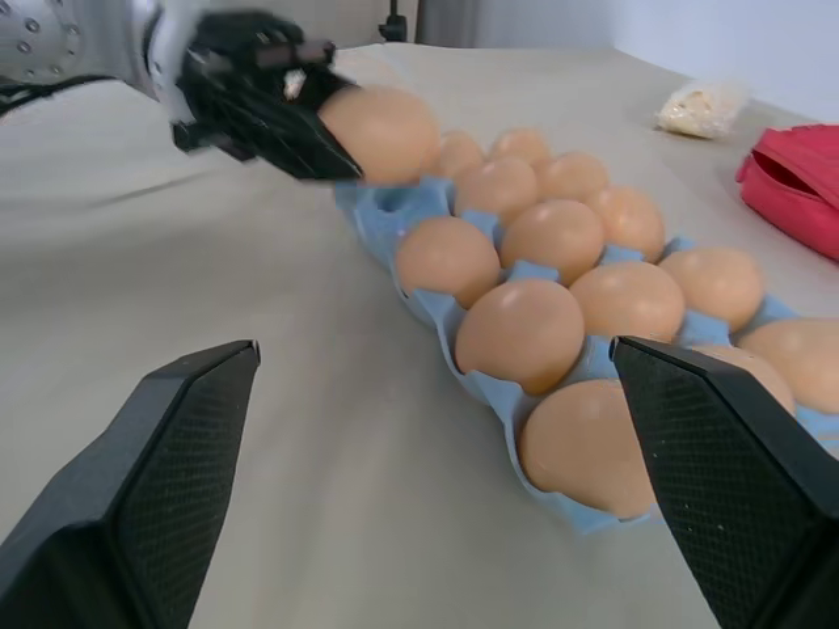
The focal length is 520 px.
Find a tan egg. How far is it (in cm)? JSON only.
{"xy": [519, 334], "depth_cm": 18.0}
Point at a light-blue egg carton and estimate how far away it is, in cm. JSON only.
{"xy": [700, 328], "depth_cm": 20.5}
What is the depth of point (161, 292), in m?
0.261
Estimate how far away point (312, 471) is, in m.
0.183
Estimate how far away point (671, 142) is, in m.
0.496
